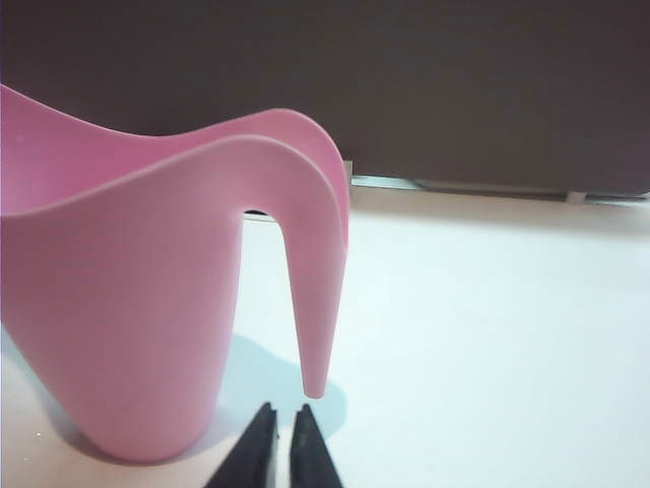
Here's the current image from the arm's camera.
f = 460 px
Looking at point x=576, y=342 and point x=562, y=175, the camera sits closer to point x=576, y=342.
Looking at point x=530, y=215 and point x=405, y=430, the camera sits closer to point x=405, y=430.
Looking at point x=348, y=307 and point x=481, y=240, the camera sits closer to point x=348, y=307.
